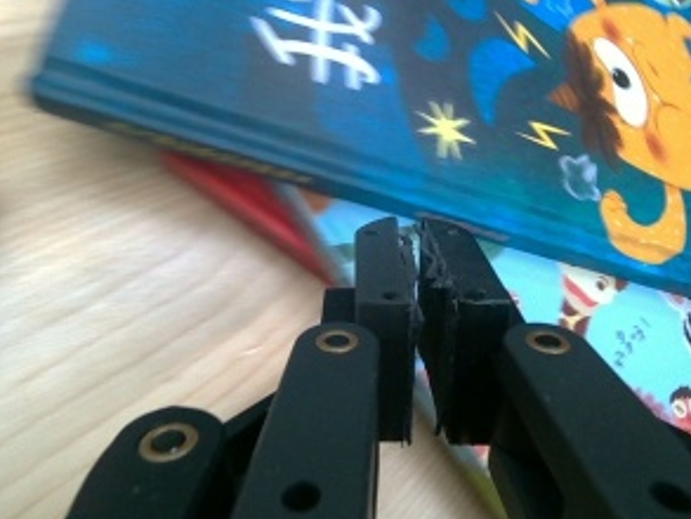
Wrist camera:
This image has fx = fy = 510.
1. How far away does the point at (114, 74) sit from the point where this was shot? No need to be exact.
0.12 metres
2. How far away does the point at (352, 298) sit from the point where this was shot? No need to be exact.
0.09 metres
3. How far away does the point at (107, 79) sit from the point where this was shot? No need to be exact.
0.12 metres
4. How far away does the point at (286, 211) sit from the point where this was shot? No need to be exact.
0.14 metres
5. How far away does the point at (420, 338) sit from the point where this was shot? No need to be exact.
0.09 metres
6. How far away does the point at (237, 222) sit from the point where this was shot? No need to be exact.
0.15 metres
